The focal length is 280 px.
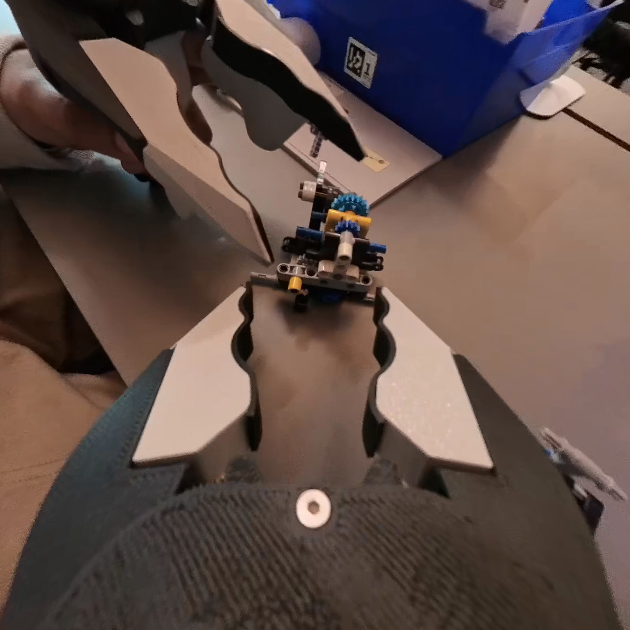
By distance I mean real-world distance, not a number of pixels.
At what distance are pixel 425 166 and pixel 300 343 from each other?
8.73 inches

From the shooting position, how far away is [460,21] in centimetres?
21.2

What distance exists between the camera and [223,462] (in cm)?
6.8

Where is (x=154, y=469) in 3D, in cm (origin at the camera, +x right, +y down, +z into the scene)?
(-3.4, 3.2, 6.0)

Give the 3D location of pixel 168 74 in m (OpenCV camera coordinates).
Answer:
(-0.060, -0.098, 0.114)

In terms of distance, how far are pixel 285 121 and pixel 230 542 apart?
19.9 cm

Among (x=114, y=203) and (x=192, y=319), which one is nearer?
(x=192, y=319)

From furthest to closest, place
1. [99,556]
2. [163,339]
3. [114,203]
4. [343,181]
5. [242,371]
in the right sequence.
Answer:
1. [343,181]
2. [114,203]
3. [163,339]
4. [242,371]
5. [99,556]

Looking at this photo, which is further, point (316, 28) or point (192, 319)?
point (316, 28)

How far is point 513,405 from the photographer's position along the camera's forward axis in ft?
0.589

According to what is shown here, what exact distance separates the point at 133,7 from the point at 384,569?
19.5cm

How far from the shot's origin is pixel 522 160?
0.310m

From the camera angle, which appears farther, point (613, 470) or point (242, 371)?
point (613, 470)

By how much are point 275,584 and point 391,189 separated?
267 mm

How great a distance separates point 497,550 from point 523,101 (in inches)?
17.32

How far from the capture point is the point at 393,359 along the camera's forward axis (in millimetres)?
89

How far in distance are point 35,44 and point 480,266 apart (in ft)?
0.888

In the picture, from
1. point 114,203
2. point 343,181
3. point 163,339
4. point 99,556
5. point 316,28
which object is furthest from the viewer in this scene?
point 316,28

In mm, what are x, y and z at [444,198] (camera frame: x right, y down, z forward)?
(119, -108, 262)

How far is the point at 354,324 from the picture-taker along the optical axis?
0.189m

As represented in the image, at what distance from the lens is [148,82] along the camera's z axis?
0.110 m

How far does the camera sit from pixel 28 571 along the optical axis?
0.152 feet

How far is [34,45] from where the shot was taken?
0.096 m
